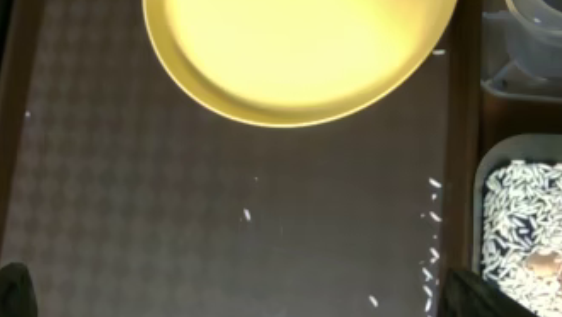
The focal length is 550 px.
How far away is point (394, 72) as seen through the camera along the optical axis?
0.995 feet

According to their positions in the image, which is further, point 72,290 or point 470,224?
point 72,290

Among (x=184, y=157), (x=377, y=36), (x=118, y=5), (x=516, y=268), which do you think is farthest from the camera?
(x=118, y=5)

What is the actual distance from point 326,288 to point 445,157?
9.3 cm

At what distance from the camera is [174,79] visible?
0.323 meters

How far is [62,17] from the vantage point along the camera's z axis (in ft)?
1.202

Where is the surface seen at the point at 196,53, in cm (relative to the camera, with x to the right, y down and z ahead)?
(-5.2, -6.5, 33.6)

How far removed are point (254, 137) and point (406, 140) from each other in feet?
0.278

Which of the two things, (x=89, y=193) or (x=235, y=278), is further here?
(x=89, y=193)

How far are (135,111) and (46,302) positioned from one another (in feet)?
0.432

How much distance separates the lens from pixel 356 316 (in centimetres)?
29.9

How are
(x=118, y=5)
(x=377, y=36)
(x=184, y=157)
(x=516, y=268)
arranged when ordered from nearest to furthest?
(x=516, y=268)
(x=377, y=36)
(x=184, y=157)
(x=118, y=5)

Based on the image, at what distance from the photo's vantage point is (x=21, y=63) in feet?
1.202

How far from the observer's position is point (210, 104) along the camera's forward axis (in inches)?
12.53

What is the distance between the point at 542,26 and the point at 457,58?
0.321 feet

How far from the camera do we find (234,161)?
32.5 centimetres

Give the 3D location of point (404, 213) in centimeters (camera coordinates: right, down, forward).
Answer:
(6.4, 2.8, 29.9)

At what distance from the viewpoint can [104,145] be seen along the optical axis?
0.347m

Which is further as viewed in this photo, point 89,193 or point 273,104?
point 89,193

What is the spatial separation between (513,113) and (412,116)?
0.049 meters

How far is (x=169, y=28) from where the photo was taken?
33.9 cm

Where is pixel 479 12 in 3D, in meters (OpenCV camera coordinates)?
(0.105, -0.078, 0.298)

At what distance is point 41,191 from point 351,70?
21.3 centimetres
